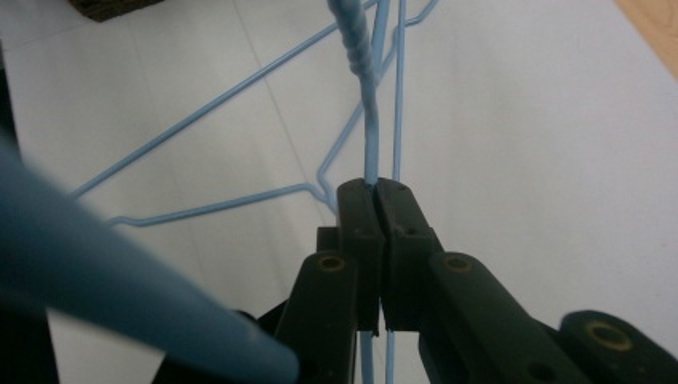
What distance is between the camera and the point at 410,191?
99 millimetres

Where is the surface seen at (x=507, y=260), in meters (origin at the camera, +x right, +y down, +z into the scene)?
(0.117, 0.048, 0.239)

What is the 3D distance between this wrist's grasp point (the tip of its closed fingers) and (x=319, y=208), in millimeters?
142

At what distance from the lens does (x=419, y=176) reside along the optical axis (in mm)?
257

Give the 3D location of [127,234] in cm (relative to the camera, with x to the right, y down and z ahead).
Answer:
(-15.3, 3.1, 25.1)

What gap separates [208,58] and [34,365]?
0.837ft

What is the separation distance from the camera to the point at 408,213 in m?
0.087

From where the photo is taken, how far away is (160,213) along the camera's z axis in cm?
25.4

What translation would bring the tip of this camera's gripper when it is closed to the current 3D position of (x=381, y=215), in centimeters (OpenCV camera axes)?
(0.2, 0.0, -2.2)

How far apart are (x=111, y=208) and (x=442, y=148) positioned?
0.251m

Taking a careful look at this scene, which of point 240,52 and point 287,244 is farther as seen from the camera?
point 240,52

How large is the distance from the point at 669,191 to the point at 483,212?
0.135 metres

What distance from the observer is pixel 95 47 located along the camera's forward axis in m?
0.293

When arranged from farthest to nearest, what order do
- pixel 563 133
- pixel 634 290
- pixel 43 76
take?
1. pixel 43 76
2. pixel 563 133
3. pixel 634 290

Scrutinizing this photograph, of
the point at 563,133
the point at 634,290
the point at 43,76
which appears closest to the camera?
the point at 634,290

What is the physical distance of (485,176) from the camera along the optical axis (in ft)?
0.838

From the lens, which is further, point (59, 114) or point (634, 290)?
point (59, 114)

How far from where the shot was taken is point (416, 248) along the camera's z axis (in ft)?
0.253

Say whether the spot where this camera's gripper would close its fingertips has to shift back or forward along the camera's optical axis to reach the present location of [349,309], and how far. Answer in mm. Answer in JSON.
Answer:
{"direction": "back", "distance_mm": 53}

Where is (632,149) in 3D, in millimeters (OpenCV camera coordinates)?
(220, -31, 258)

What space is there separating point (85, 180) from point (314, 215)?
0.177 meters

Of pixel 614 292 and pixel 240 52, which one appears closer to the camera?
pixel 614 292

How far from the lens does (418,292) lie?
0.254 feet

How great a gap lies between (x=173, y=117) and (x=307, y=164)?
0.377 ft

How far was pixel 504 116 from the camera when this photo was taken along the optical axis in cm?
26.8

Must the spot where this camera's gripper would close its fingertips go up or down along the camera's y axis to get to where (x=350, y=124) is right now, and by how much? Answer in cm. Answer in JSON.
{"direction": "up", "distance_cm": 5.8}

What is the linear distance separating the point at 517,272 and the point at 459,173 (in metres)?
0.079
